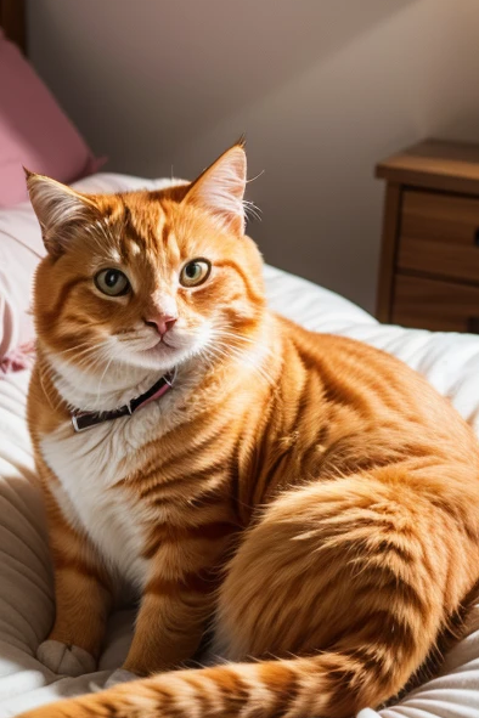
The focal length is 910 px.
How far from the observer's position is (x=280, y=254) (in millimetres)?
2736

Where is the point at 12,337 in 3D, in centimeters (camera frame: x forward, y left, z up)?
(158, 40, 4)

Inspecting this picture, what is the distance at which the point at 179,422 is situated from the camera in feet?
3.78

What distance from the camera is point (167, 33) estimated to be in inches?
104

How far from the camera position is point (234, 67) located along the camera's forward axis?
2599 millimetres

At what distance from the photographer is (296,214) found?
8.73ft

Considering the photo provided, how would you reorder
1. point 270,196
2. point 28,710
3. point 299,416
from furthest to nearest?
point 270,196 → point 299,416 → point 28,710

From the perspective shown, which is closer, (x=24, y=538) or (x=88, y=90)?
(x=24, y=538)

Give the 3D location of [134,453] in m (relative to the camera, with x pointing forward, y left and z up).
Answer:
(1.15, 0.13, -0.12)

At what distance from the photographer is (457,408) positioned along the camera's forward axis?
1.47 metres

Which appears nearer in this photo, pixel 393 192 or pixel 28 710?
pixel 28 710

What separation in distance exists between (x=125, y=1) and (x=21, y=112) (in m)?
0.72

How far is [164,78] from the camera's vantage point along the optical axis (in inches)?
106

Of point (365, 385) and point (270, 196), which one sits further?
point (270, 196)

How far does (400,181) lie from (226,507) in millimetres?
1187

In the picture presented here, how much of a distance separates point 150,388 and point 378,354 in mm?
386

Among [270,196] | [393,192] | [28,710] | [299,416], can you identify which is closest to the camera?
[28,710]

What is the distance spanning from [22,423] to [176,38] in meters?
1.57

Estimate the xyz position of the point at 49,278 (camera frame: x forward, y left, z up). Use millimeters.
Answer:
(1170, 247, 104)

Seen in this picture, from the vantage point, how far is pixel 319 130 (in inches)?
100

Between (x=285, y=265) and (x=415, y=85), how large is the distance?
2.13 feet

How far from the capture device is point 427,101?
94.9 inches

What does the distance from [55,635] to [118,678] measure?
149 millimetres
